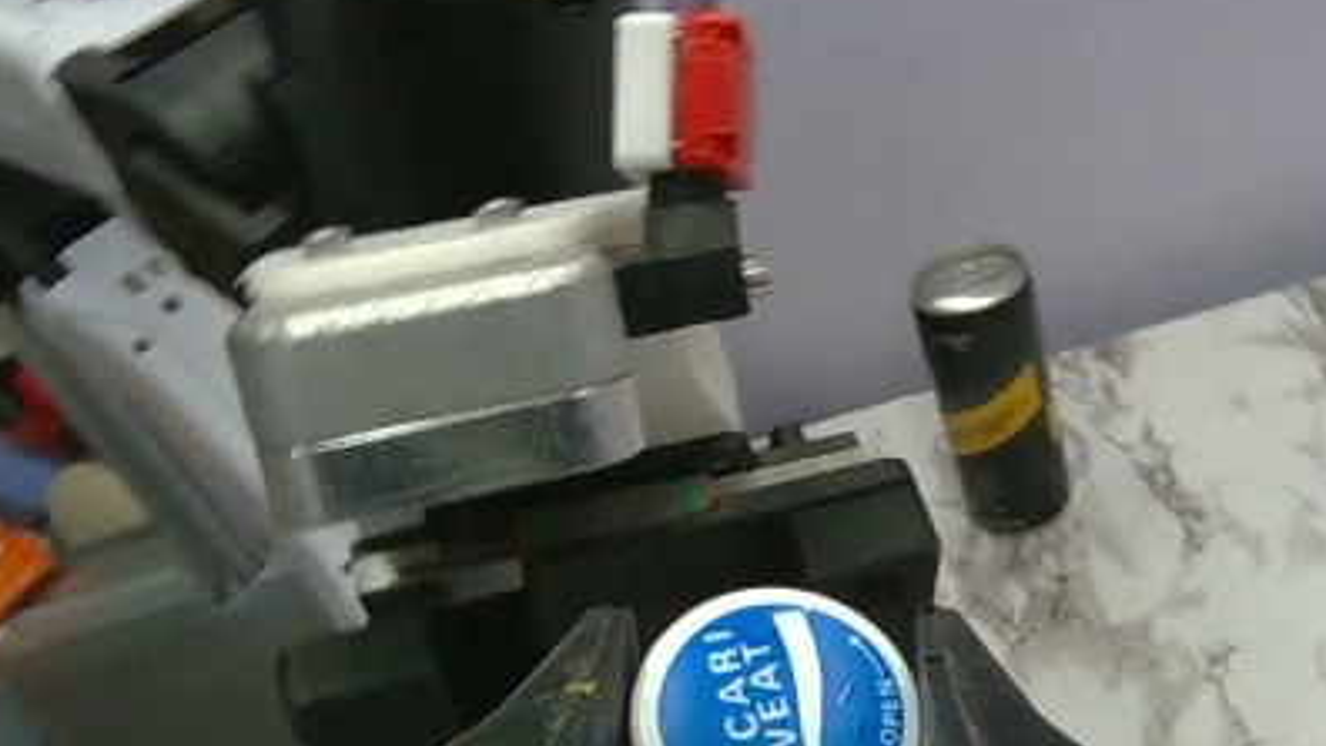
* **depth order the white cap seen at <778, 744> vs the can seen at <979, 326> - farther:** the can
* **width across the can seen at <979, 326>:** 51 millimetres
